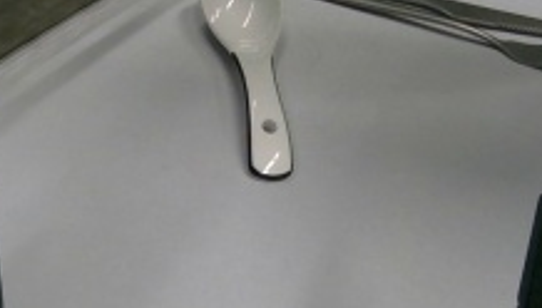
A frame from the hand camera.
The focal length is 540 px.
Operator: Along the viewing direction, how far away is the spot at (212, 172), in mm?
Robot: About 206 mm
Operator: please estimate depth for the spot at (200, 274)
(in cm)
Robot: About 17 cm
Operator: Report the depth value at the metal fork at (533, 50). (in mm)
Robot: About 317 mm
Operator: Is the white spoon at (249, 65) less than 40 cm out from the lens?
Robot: Yes
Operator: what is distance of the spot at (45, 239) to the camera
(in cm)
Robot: About 17 cm
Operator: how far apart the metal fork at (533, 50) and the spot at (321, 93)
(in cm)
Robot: About 14 cm
